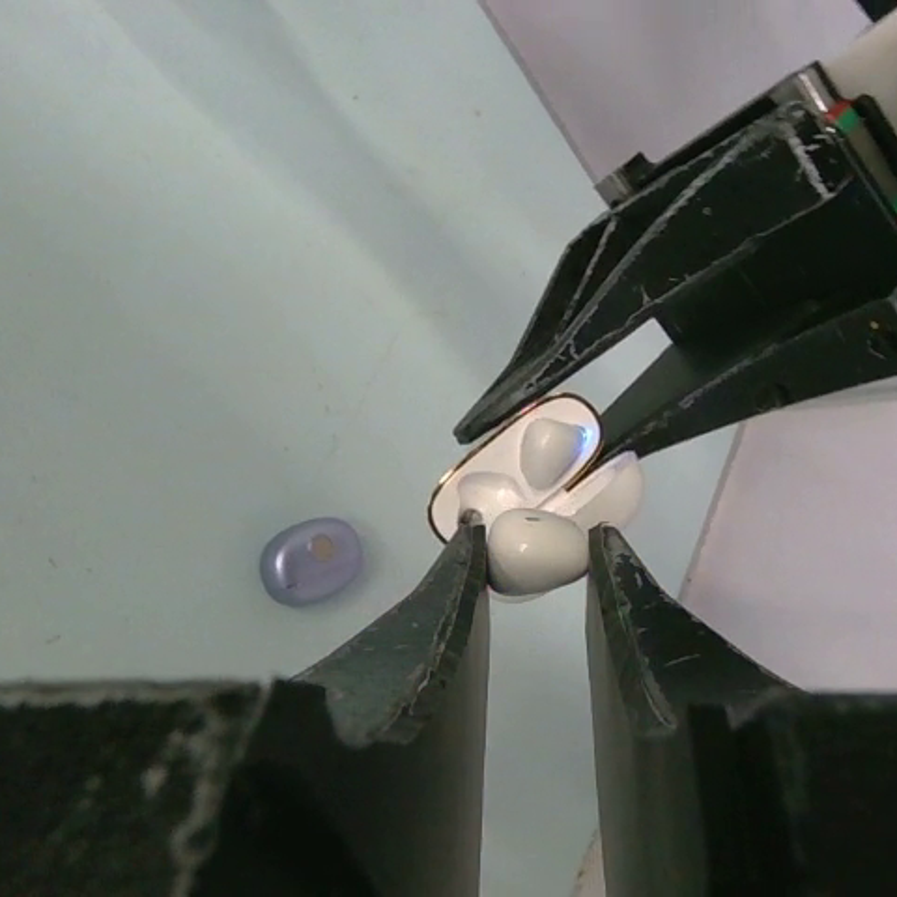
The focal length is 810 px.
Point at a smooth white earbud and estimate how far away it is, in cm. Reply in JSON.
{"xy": [533, 537], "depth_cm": 13.2}
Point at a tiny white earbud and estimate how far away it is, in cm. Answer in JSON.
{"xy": [488, 490], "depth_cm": 20.8}
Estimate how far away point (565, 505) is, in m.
0.207
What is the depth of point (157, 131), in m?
0.443
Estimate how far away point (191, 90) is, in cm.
45.8
